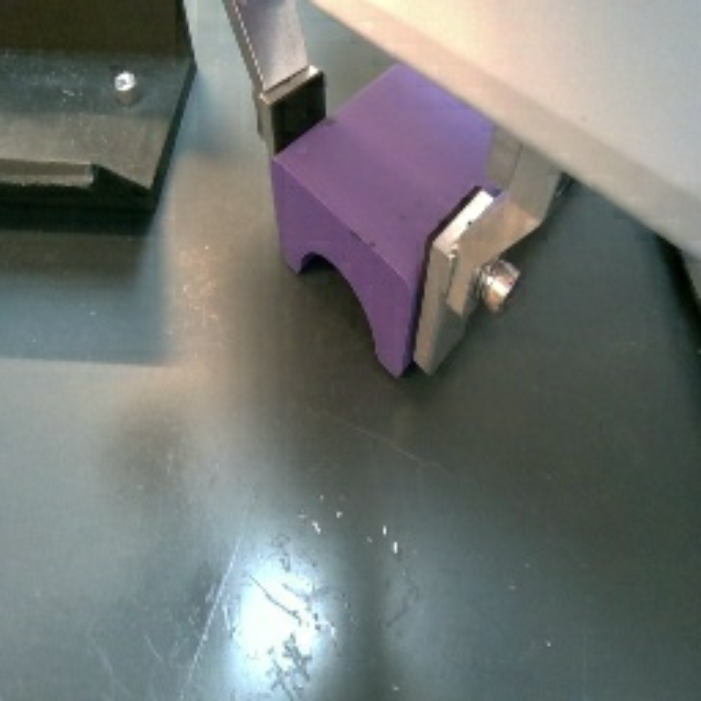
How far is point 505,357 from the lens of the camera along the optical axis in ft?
0.485

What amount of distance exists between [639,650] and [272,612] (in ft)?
0.318

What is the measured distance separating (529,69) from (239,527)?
4.27 inches

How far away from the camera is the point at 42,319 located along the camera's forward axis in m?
0.151

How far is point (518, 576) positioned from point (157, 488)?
0.106 m

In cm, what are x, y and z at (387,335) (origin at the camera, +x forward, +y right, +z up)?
(13.6, 1.4, 0.4)

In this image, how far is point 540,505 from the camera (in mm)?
127

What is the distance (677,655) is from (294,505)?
0.106 metres

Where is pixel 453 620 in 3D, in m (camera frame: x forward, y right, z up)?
(0.114, 0.030, -0.054)

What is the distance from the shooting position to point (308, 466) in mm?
131

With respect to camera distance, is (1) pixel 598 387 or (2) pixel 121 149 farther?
(2) pixel 121 149

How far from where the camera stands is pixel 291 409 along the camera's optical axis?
13.9 cm

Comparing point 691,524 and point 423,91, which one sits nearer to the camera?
point 691,524

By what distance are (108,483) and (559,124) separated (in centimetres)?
13.4

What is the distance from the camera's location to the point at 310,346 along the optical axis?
149mm

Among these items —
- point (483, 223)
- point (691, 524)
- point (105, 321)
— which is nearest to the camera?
point (483, 223)

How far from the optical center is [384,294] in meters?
0.126

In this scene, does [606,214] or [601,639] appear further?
[606,214]

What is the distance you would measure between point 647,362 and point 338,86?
0.529 feet

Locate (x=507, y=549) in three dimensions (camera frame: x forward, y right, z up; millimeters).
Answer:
(122, 47, -43)

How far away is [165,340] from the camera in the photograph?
14.8 cm

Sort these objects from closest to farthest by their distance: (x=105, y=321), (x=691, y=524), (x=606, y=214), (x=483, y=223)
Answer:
1. (x=483, y=223)
2. (x=691, y=524)
3. (x=105, y=321)
4. (x=606, y=214)

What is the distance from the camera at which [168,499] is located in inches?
4.95
